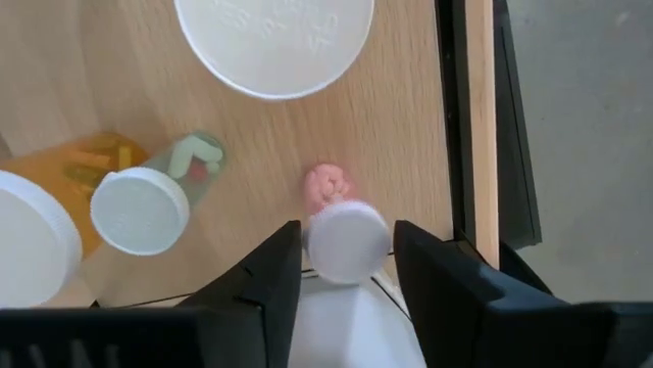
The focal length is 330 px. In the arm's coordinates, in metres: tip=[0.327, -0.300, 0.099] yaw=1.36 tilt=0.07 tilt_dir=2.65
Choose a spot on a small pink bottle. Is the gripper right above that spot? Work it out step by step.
Small pink bottle: pixel (342, 230)
Where the gripper would land: (356, 241)
Gap right in the image ≈ -0.005 m
Gap up in the image ≈ 0.006 m
Image right, in the arm's axes = (cos(yaw), sin(yaw)) = (cos(1.36), sin(1.36)) = (0.209, 0.978)
Image up, in the arm's axes = (-sin(yaw), cos(yaw)) = (-0.978, 0.209)
Move = gap right * image right + gap up * image up = -0.005 * (0.209, 0.978) + 0.006 * (-0.978, 0.209) = (-0.007, -0.004) m
Goal = tip + move = (0.327, -0.300) + (-0.007, -0.004) = (0.320, -0.304) m
Distance to move = sqrt((-0.007)^2 + (-0.004)^2) = 0.008 m
Lined up (within 0.02 m)? 0.008 < 0.02, so yes
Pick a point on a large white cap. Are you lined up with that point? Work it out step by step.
Large white cap: pixel (272, 41)
Where the gripper would land: (356, 241)
Gap right in the image ≈ -0.023 m
Gap up in the image ≈ 0.060 m
Image right, in the arm's axes = (cos(yaw), sin(yaw)) = (cos(1.36), sin(1.36)) = (0.209, 0.978)
Image up, in the arm's axes = (-sin(yaw), cos(yaw)) = (-0.978, 0.209)
Move = gap right * image right + gap up * image up = -0.023 * (0.209, 0.978) + 0.060 * (-0.978, 0.209) = (-0.063, -0.010) m
Goal = tip + move = (0.327, -0.300) + (-0.063, -0.010) = (0.264, -0.310) m
Distance to move = sqrt((-0.063)^2 + (-0.010)^2) = 0.064 m
Lined up (within 0.02 m)? 0.064 >= 0.02, so no
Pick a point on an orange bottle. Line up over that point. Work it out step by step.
Orange bottle: pixel (46, 221)
Where the gripper would land: (356, 241)
Gap right in the image ≈ -0.092 m
Gap up in the image ≈ 0.011 m
Image right, in the arm's axes = (cos(yaw), sin(yaw)) = (cos(1.36), sin(1.36)) = (0.209, 0.978)
Image up, in the arm's axes = (-sin(yaw), cos(yaw)) = (-0.978, 0.209)
Move = gap right * image right + gap up * image up = -0.092 * (0.209, 0.978) + 0.011 * (-0.978, 0.209) = (-0.030, -0.088) m
Goal = tip + move = (0.327, -0.300) + (-0.030, -0.088) = (0.297, -0.388) m
Distance to move = sqrt((-0.030)^2 + (-0.088)^2) = 0.093 m
Already lined up (within 0.02 m)? 0.093 >= 0.02, so no
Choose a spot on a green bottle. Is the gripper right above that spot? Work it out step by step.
Green bottle: pixel (153, 199)
Where the gripper would land: (356, 241)
Gap right in the image ≈ -0.064 m
Gap up in the image ≈ 0.015 m
Image right, in the arm's axes = (cos(yaw), sin(yaw)) = (cos(1.36), sin(1.36)) = (0.209, 0.978)
Image up, in the arm's axes = (-sin(yaw), cos(yaw)) = (-0.978, 0.209)
Move = gap right * image right + gap up * image up = -0.064 * (0.209, 0.978) + 0.015 * (-0.978, 0.209) = (-0.028, -0.059) m
Goal = tip + move = (0.327, -0.300) + (-0.028, -0.059) = (0.299, -0.359) m
Distance to move = sqrt((-0.028)^2 + (-0.059)^2) = 0.065 m
Lined up (within 0.02 m)? 0.065 >= 0.02, so no
